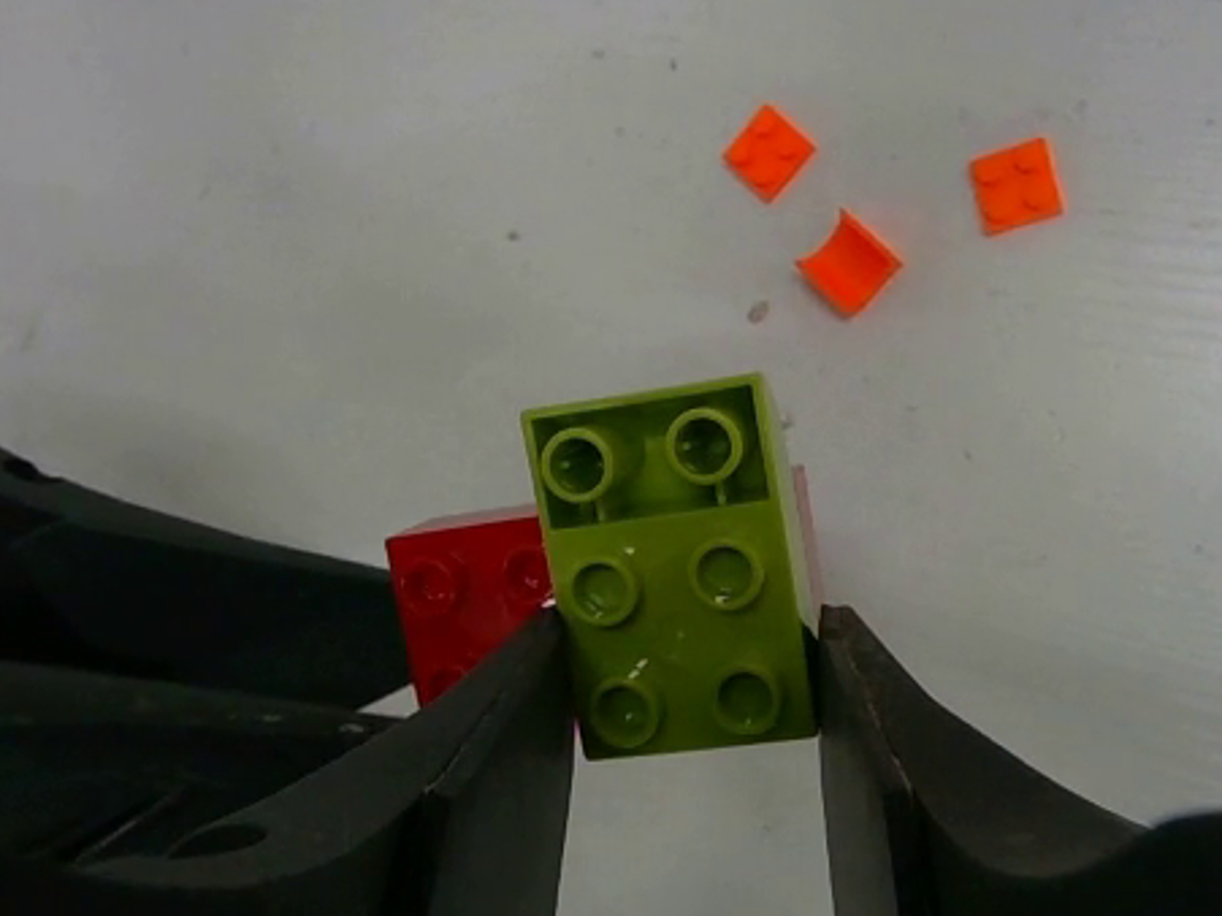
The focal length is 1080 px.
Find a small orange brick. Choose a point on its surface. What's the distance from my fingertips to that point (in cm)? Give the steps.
Where the fingertips would meet: at (699, 632), depth: about 14.9 cm
Small orange brick: at (1017, 193), depth: about 22.0 cm
Forward = object depth - fingertip depth = 22.0 - 14.9 = 7.1 cm
Right of the fingertips: about 6.3 cm
Down from the fingertips: about -8.1 cm
Total distance = sqrt(forward^2 + right^2 + down^2) = sqrt(7.1^2 + 6.3^2 + (-8.1)^2) = 12.5 cm
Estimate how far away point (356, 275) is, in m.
0.288
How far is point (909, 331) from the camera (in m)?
0.230
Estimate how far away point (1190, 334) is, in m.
0.209
